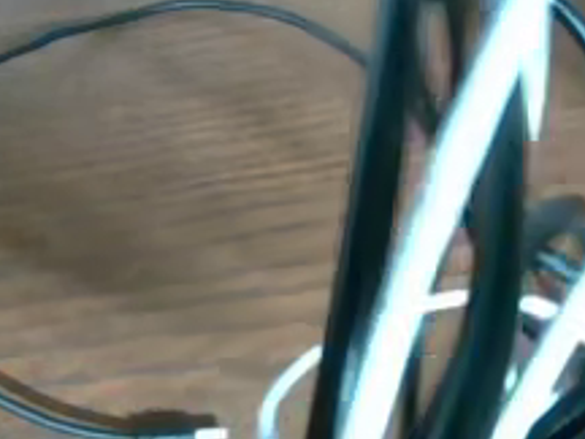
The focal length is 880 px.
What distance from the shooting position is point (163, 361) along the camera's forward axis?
355mm

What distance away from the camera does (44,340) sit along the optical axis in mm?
346

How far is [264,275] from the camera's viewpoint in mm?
381

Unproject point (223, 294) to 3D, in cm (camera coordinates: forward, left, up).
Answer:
(37.3, 2.9, -3.2)

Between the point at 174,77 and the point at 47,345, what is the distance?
13.6cm

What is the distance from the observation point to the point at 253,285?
1.241ft

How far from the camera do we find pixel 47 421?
1.094 feet

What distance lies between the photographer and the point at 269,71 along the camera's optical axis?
1.384 feet

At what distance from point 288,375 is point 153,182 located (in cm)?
10.1

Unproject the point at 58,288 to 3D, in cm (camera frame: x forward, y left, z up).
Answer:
(35.6, 9.4, -2.8)

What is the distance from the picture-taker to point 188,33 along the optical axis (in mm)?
418

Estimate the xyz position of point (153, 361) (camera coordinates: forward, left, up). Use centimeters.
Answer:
(35.4, 5.6, -5.8)

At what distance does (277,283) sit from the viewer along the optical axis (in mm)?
381

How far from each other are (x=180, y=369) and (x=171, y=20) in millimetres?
164

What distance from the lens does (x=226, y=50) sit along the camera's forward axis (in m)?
0.420
